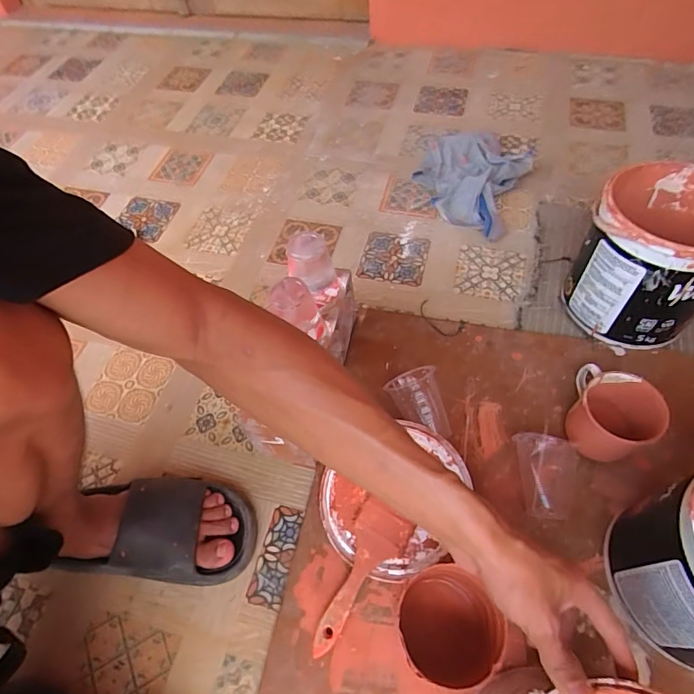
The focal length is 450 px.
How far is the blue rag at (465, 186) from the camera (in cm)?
85.2
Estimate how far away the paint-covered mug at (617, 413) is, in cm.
54.4
